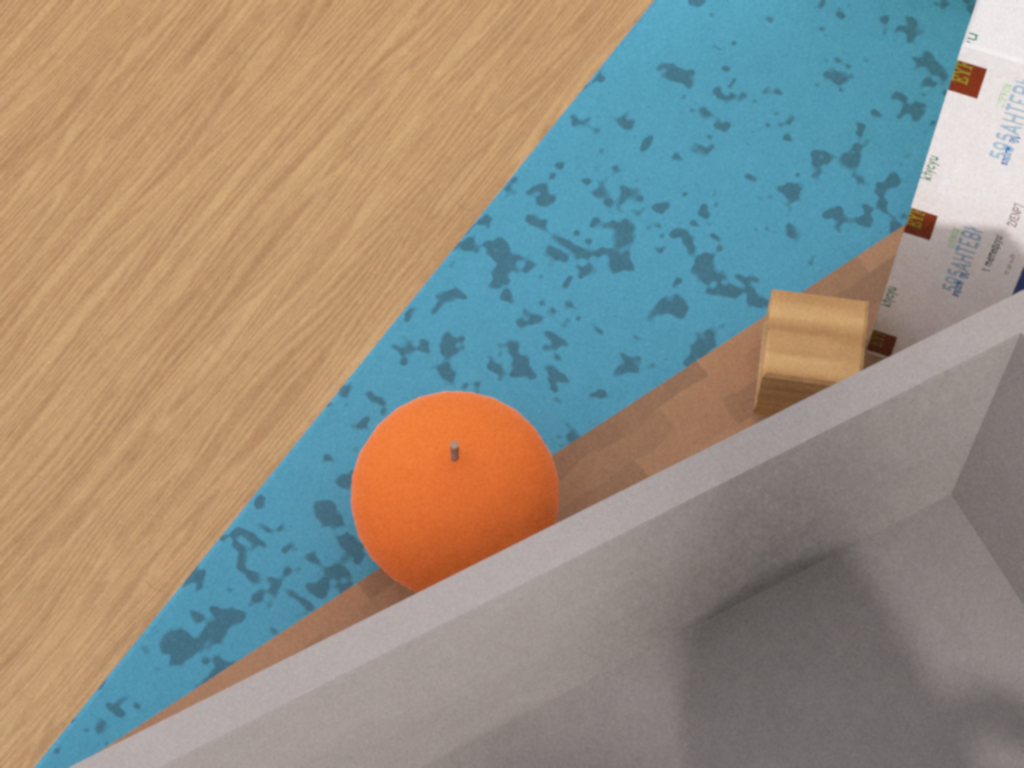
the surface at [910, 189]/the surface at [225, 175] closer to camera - The surface at [910, 189]
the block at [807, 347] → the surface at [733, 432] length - 0.04 m
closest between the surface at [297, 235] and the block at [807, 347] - The block at [807, 347]
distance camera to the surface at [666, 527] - 0.71 m
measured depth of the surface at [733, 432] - 0.84 m
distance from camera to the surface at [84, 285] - 1.89 m
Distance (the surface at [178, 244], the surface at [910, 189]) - 1.08 m
